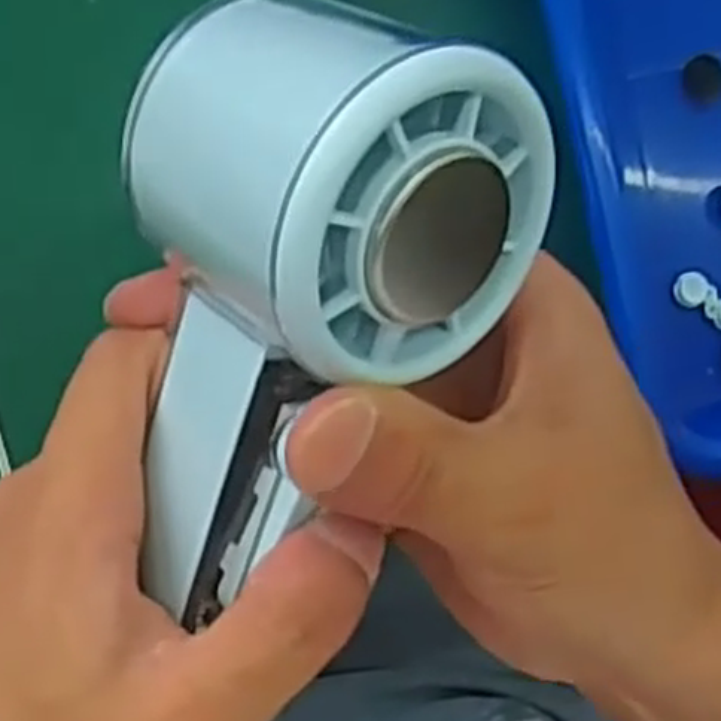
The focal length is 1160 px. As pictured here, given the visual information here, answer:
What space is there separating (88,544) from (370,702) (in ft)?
0.741

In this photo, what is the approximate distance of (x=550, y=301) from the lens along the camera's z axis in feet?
0.751

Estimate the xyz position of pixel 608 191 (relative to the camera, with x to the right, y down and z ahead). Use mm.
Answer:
(70, -48, 347)

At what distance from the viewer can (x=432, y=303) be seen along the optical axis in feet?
0.660

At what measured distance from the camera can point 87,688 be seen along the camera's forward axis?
0.201m

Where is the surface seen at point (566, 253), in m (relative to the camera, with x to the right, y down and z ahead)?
(0.059, -0.030, 0.346)

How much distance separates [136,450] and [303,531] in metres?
0.039

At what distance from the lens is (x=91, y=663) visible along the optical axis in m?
0.202

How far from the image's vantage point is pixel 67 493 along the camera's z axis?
21.4 cm

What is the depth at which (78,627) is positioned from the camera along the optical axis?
20.3 centimetres

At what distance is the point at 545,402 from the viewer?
22.3 centimetres

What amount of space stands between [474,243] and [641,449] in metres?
0.058

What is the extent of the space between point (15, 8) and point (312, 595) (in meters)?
0.217

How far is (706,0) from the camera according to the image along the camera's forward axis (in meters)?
0.376

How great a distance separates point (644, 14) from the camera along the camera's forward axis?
37.3cm

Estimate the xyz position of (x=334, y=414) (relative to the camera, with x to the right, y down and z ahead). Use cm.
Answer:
(-0.5, 0.9, 19.3)
